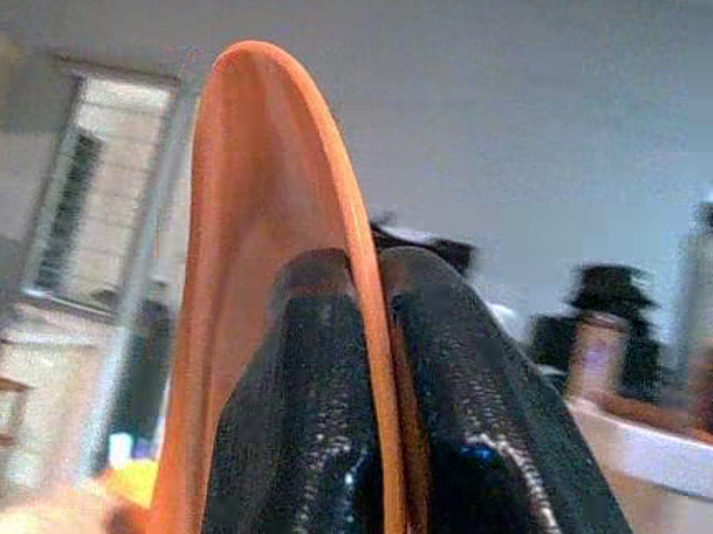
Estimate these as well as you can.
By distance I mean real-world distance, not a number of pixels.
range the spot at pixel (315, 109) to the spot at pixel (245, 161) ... 2.5 in
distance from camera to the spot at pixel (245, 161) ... 6.4 in
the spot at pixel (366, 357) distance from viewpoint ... 2.8 in
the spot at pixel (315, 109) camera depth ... 4.1 in
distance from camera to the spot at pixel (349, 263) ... 3.3 in
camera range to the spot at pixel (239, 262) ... 6.9 in
